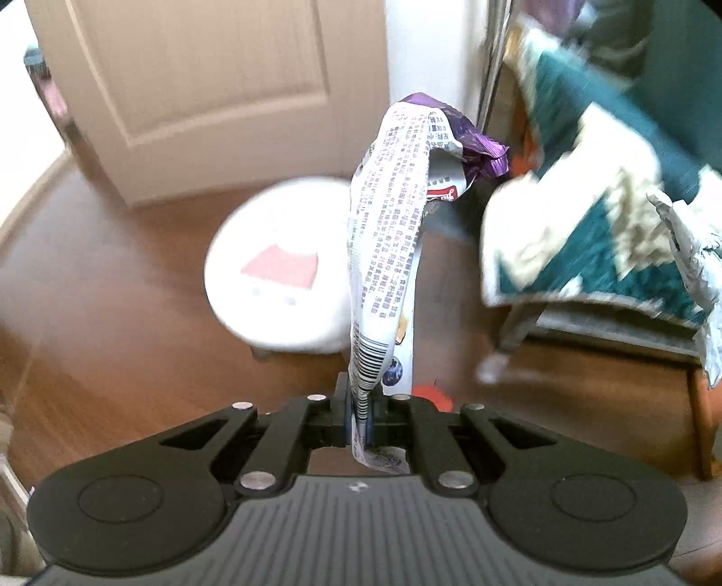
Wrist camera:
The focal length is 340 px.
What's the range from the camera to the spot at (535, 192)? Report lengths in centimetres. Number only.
24
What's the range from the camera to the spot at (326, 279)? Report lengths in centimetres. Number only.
41
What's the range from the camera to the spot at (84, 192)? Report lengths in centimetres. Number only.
103
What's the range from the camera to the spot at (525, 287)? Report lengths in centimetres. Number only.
29
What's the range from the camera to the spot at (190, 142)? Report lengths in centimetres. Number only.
67
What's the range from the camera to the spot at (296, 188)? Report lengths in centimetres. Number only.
51
